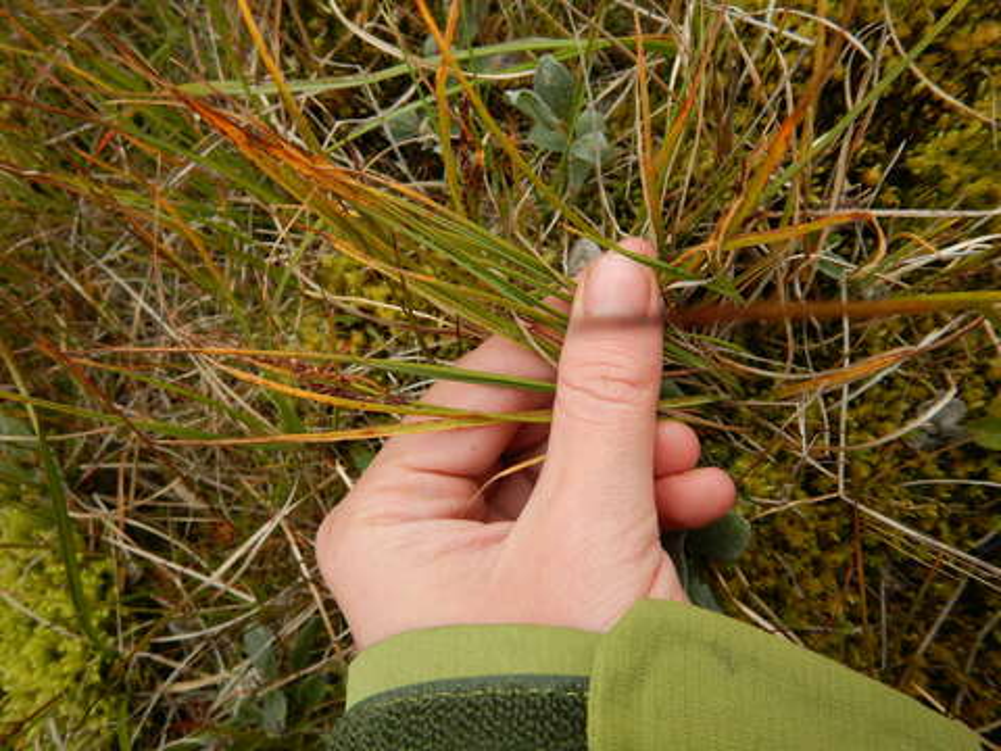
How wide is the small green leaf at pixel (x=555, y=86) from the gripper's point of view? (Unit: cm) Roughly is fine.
1 cm.
